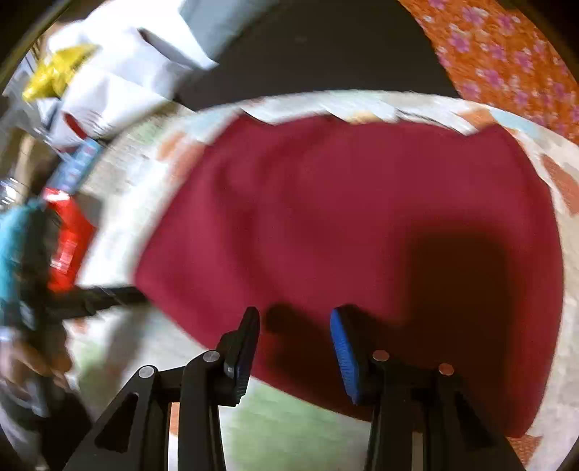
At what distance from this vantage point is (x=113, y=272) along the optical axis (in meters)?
0.266

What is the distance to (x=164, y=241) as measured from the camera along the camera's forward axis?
196 millimetres

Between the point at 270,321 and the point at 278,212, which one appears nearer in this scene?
the point at 270,321

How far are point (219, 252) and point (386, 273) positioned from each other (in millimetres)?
120

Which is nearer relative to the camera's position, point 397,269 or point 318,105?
point 397,269

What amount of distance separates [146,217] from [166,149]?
0.596ft

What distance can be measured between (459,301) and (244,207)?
17.1cm

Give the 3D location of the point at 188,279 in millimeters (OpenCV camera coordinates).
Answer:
(-85, 19, 170)

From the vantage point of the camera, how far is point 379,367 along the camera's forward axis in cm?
6.9

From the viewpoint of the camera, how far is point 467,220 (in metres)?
0.119

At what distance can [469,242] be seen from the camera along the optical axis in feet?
0.372

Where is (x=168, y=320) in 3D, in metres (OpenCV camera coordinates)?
(-0.125, 0.065, 0.195)

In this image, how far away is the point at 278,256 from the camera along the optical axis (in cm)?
15.2

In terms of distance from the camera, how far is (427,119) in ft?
0.619

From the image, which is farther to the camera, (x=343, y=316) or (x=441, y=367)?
(x=343, y=316)

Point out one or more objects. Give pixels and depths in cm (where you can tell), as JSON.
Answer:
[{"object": "yellow packet", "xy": [54, 73]}, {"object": "red packet", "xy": [69, 239]}, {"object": "dark cushion", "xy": [308, 54]}, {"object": "garment", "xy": [347, 225], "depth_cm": 14.6}]

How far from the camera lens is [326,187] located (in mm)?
164

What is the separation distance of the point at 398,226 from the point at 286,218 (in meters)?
0.079
